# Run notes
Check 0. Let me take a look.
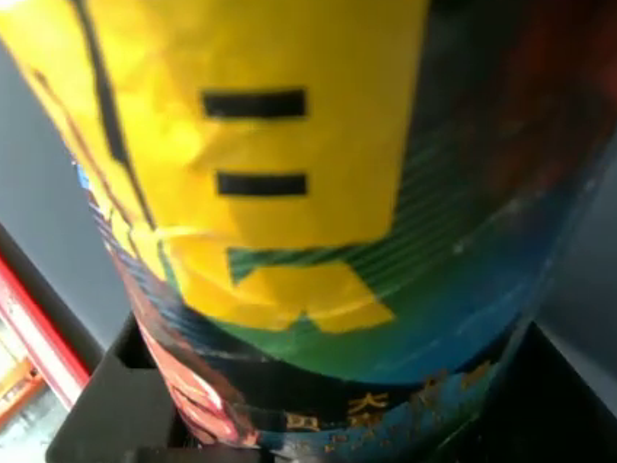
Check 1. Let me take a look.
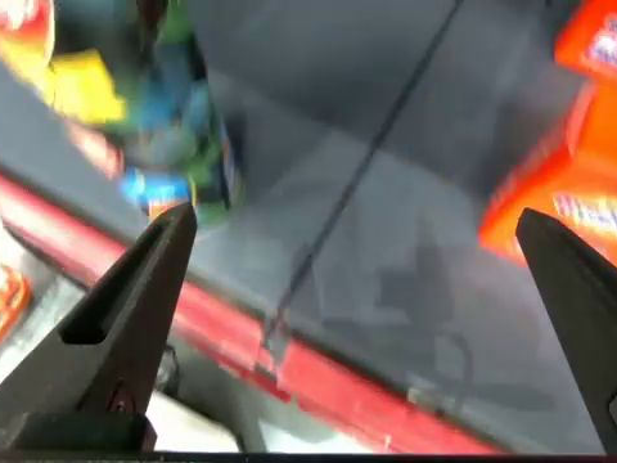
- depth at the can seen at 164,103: 15 cm
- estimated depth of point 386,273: 26 cm
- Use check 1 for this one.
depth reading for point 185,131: 17 cm
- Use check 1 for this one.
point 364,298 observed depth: 25 cm
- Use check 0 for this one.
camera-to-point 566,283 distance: 19 cm
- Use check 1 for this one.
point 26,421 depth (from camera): 6 cm
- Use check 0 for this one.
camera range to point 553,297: 19 cm
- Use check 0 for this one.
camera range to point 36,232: 22 cm
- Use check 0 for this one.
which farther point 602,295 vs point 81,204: point 81,204
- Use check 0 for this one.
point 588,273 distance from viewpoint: 20 cm
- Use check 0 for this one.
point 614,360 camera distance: 18 cm
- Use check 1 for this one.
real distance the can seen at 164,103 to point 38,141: 17 cm
